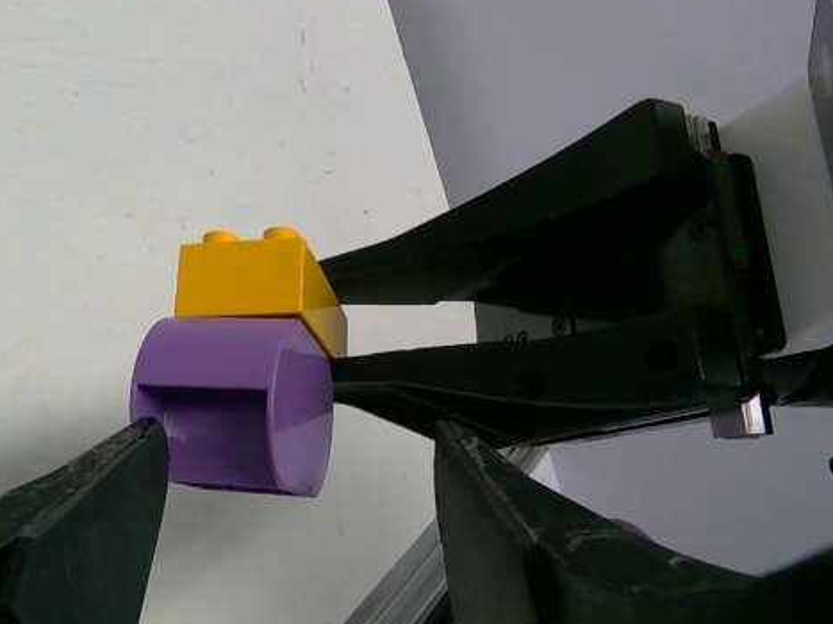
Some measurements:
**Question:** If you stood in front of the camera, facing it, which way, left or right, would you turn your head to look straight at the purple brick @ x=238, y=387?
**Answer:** Right

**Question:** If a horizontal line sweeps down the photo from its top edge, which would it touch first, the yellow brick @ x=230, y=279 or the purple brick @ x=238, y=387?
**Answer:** The yellow brick

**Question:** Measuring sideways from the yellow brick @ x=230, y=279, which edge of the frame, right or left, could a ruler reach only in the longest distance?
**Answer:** Right

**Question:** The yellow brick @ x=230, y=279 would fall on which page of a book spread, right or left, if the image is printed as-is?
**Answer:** Left

